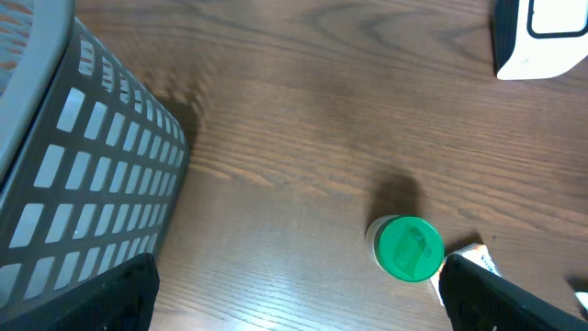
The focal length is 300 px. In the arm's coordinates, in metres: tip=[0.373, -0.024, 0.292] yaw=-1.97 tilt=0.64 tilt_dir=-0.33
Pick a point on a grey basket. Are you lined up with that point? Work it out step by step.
Grey basket: at (96, 152)
Going straight down, the gripper lands at: (305, 233)
Gap right in the picture ≈ -0.146 m
Gap up in the picture ≈ 0.062 m
Picture right, in the arm's axes = (cos(yaw), sin(yaw)) = (cos(-1.97), sin(-1.97)) = (-0.389, -0.921)
Picture up, in the arm's axes = (-sin(yaw), cos(yaw)) = (0.921, -0.389)
Move = gap right × picture right + gap up × picture up = -0.146 × (-0.389, -0.921) + 0.062 × (0.921, -0.389) = (0.114, 0.110) m
Goal = tip + move = (0.373, -0.024) + (0.114, 0.110) = (0.487, 0.086) m
Length of the move = √(0.114² + 0.110²) = 0.158 m
Lined up (within 0.02 m)? 0.158 ≥ 0.02, so no
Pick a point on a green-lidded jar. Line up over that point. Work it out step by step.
Green-lidded jar: at (402, 238)
Going straight down, the gripper lands at: (305, 233)
Gap right in the picture ≈ 0.100 m
Gap up in the picture ≈ 0.000 m
Picture right, in the arm's axes = (cos(yaw), sin(yaw)) = (cos(-1.97), sin(-1.97)) = (-0.389, -0.921)
Picture up, in the arm's axes = (-sin(yaw), cos(yaw)) = (0.921, -0.389)
Move = gap right × picture right + gap up × picture up = 0.100 × (-0.389, -0.921) + 0.000 × (0.921, -0.389) = (-0.039, -0.092) m
Goal = tip + move = (0.373, -0.024) + (-0.039, -0.092) = (0.334, -0.116) m
Length of the move = √((-0.039)² + (-0.092)²) = 0.100 m
Already lined up (within 0.02 m)? 0.100 ≥ 0.02, so no
